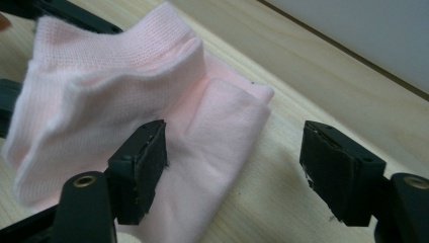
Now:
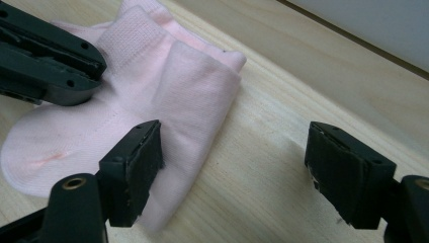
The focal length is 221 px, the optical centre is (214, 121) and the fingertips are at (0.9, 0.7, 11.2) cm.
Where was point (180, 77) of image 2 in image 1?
[214, 109]
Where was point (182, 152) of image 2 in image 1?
[211, 184]
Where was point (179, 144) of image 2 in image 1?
[209, 176]
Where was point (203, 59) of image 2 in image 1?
[238, 93]
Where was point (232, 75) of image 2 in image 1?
[264, 110]
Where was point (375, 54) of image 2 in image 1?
[401, 86]
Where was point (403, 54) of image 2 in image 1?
[426, 87]
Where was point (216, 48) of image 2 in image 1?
[243, 78]
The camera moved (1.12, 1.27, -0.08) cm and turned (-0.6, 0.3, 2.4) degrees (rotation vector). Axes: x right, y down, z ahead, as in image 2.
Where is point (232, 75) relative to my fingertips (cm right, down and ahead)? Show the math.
Same point in image 1: (264, 110)
Lens distortion: small
With the camera's turn undone = (264, 110) rotated by (0.6, -0.3, -2.4) degrees = (262, 106)
Disparity in y = 106 − 75 = 31 px
Pixels from centre = 106 − 121 = -15 px
Depth = (focal length × move down − pixels from centre × move ahead) / disparity = (221 × 1.27 − (-15) × (-0.08)) / 31 = (280.67 − 1.2) / 31 = 279.47 / 31 = 9.0 cm
Right of the camera = (x − centre x) × depth / focal length = (232 − 214) × 9.0 / 221 = 0.7 cm
Down from the camera = (y − centre y) × depth / focal length = (75 − 121) × 9.0 / 221 = -1.9 cm
From the fingertips = (right, down, depth) − fingertips = (0.7, -1.9, 9.0) − (0.9, 0.7, 11.2) = (-0.2, -2.6, -2.2) cm
Between the fingers? no
